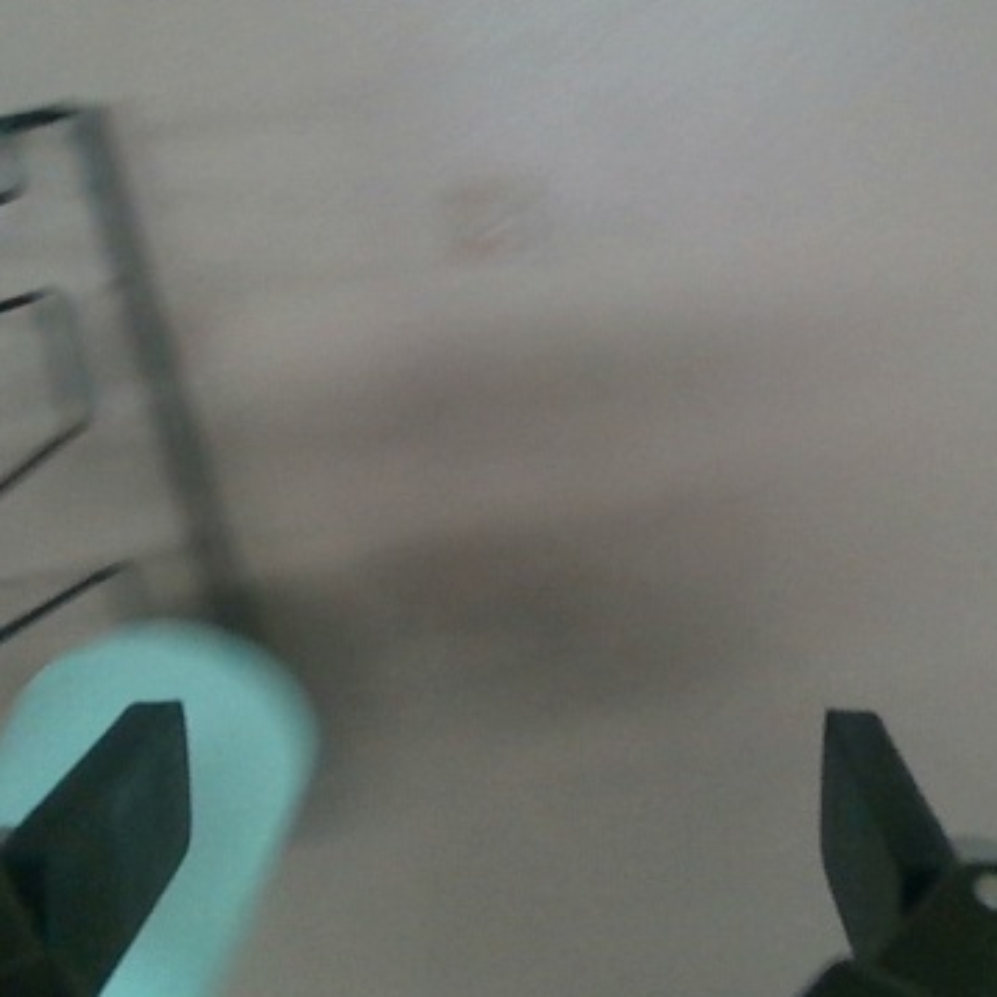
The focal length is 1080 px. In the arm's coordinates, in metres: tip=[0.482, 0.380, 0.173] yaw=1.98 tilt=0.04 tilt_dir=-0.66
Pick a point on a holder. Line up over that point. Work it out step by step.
Holder: pixel (154, 330)
Going straight down, the gripper lands at: (565, 454)
Gap right in the image ≈ -0.127 m
Gap up in the image ≈ 0.042 m
Image right, in the arm's axes = (cos(yaw), sin(yaw)) = (cos(1.98), sin(1.98)) = (-0.398, 0.917)
Image up, in the arm's axes = (-sin(yaw), cos(yaw)) = (-0.917, -0.398)
Move = gap right × image right + gap up × image up = -0.127 × (-0.398, 0.917) + 0.042 × (-0.917, -0.398) = (0.012, -0.133) m
Goal = tip + move = (0.482, 0.380) + (0.012, -0.133) = (0.494, 0.247) m
Length of the move = √(0.012² + (-0.133)²) = 0.134 m
Already lined up (within 0.02 m)? 0.134 ≥ 0.02, so no
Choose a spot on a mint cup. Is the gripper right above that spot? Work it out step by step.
Mint cup: pixel (221, 742)
Going straight down, the gripper lands at: (565, 454)
Gap right in the image ≈ -0.090 m
Gap up in the image ≈ -0.061 m
Image right, in the arm's axes = (cos(yaw), sin(yaw)) = (cos(1.98), sin(1.98)) = (-0.398, 0.917)
Image up, in the arm's axes = (-sin(yaw), cos(yaw)) = (-0.917, -0.398)
Move = gap right × image right + gap up × image up = -0.090 × (-0.398, 0.917) + (-0.061) × (-0.917, -0.398) = (0.092, -0.058) m
Goal = tip + move = (0.482, 0.380) + (0.092, -0.058) = (0.574, 0.322) m
Length of the move = √(0.092² + (-0.058)²) = 0.109 m
Lined up (within 0.02 m)? 0.109 ≥ 0.02, so no
